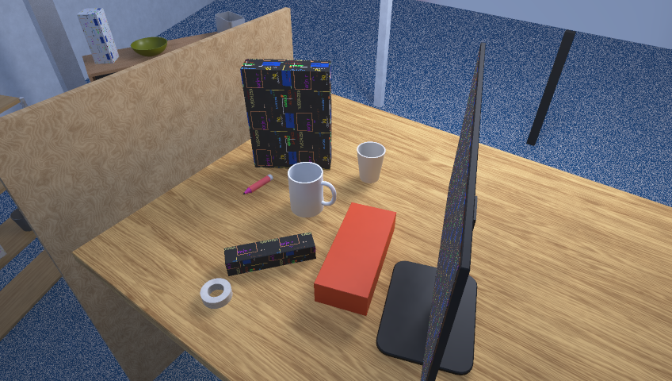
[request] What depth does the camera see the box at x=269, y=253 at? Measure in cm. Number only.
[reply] 87.2
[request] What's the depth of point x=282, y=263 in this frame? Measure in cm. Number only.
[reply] 89.4
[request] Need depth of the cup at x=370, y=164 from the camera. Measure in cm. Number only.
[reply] 106.4
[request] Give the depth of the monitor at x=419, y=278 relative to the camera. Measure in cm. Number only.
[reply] 86.2
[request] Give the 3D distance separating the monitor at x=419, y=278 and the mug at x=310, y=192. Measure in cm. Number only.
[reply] 30.5
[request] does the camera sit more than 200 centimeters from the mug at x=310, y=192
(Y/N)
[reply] N
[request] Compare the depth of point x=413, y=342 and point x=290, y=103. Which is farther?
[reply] point x=290, y=103
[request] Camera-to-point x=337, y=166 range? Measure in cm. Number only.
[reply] 117.1
